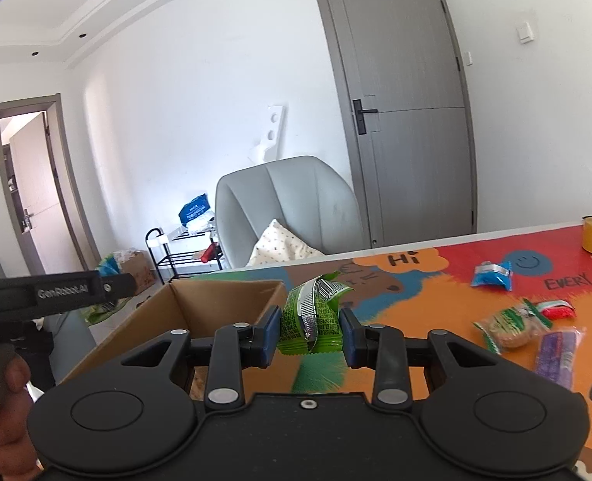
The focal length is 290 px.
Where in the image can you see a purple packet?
(556,354)

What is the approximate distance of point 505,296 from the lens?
30.5 cm

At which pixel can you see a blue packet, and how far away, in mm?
(492, 274), 326 mm

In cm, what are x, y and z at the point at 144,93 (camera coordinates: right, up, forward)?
(-121.1, 115.9, 184.9)

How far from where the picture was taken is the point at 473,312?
30.0 centimetres

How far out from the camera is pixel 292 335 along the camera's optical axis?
0.125m

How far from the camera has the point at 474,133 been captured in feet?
5.067

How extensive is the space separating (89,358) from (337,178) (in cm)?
86.2

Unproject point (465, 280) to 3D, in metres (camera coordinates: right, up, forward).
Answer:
(0.244, -0.058, 0.364)

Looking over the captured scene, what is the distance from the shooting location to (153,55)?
1718 millimetres

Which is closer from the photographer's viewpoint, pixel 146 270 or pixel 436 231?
pixel 436 231

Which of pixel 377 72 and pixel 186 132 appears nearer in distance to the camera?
pixel 377 72

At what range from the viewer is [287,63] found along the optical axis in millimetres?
1634

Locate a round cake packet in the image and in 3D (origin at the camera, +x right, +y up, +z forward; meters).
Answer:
(509,331), at (0.211, -0.090, 0.219)

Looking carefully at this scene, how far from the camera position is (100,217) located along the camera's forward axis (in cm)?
229.4

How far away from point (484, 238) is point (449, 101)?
5.035ft

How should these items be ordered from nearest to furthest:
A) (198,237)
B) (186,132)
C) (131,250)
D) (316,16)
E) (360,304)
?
(360,304)
(316,16)
(186,132)
(198,237)
(131,250)

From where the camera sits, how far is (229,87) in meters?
1.755

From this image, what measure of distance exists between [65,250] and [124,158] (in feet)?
3.897

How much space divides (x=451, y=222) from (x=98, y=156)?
3.010 m

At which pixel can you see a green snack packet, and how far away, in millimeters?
(310, 321), 123 millimeters
